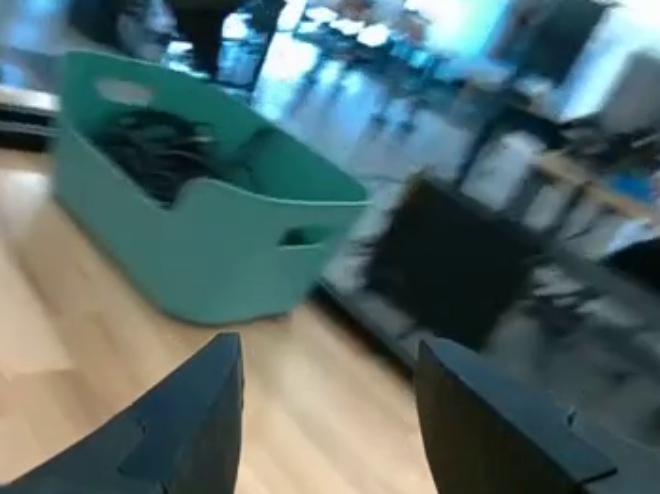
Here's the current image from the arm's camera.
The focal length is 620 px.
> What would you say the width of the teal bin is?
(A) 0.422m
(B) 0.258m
(B) 0.258m
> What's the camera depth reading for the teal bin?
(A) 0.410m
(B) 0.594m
(A) 0.410m
